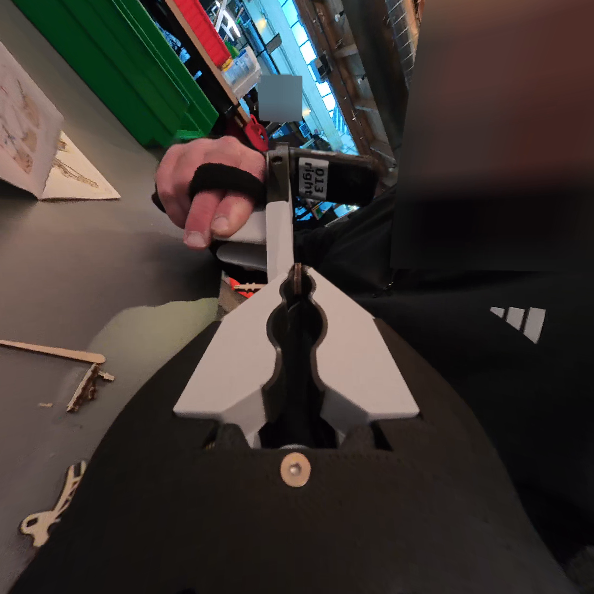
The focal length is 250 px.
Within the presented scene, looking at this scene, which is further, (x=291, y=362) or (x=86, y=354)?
(x=291, y=362)

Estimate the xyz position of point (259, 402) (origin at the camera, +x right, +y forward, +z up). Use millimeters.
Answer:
(-10, 68, -29)

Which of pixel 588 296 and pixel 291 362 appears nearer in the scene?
pixel 588 296

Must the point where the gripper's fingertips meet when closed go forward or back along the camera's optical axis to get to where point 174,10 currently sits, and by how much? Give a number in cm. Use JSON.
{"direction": "forward", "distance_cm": 107.1}

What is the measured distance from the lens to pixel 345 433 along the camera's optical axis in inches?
2.80

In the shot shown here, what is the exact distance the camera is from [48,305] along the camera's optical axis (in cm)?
16.6

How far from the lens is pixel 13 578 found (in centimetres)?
10.3

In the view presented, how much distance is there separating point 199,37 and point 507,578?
202.1 centimetres

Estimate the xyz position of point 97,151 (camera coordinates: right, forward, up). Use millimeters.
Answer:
(-233, 291, 169)

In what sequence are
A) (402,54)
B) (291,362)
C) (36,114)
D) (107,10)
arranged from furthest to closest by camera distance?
(402,54) → (107,10) → (291,362) → (36,114)

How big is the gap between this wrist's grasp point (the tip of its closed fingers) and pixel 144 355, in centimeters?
15.3

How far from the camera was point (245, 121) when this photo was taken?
158.9 cm

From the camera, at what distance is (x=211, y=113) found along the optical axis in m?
0.529

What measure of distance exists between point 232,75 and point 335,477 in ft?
6.518

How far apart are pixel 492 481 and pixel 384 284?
0.254 metres

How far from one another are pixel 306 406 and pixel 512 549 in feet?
0.725

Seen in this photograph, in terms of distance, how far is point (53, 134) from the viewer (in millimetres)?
159

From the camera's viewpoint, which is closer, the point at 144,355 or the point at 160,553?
the point at 160,553

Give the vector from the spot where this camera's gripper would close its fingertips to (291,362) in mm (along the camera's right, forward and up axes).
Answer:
(-6, 126, -88)

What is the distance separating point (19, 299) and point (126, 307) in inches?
2.59

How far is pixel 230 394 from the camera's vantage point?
0.067m

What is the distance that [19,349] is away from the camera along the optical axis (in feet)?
0.465

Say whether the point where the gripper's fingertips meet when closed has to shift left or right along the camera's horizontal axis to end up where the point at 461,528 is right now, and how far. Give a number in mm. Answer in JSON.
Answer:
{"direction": "right", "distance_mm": 28}

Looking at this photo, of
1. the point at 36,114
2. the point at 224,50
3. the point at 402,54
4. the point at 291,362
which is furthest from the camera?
the point at 402,54

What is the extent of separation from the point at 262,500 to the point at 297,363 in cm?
23.3

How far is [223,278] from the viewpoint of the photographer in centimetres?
39.8

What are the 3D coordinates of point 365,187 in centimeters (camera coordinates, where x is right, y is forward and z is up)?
(6.5, 23.8, 10.5)
